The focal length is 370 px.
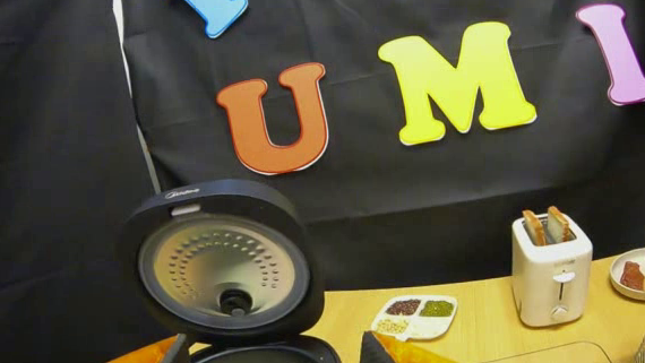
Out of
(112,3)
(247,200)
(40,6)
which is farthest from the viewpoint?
(112,3)

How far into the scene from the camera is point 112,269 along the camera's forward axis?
2.854 ft

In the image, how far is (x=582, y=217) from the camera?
0.71m

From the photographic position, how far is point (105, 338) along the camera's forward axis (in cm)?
80.7

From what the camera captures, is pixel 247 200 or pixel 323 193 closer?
pixel 247 200

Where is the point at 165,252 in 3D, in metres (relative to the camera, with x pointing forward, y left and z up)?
(0.361, 0.170, -0.090)

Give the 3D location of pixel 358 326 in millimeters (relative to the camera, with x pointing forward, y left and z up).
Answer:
(643, -75, -315)

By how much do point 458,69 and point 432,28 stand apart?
0.429ft

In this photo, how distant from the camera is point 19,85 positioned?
0.66m

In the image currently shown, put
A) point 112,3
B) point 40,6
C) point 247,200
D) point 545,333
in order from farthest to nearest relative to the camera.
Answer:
point 112,3 > point 40,6 > point 545,333 > point 247,200

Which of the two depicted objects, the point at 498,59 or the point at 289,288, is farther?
the point at 498,59

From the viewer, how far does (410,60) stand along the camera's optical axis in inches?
31.43

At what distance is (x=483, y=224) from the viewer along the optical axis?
790 mm

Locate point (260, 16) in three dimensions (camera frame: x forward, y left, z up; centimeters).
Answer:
(90.7, 16.1, 52.8)

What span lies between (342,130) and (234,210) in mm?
581

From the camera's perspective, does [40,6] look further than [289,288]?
Yes

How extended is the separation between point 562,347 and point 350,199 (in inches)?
23.95

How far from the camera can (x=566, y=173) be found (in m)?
0.71

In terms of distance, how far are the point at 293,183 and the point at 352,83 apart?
322 millimetres

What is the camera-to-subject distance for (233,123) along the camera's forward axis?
37.10 inches

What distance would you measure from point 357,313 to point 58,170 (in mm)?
845

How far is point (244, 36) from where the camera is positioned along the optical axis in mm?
924

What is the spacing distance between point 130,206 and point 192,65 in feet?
1.69
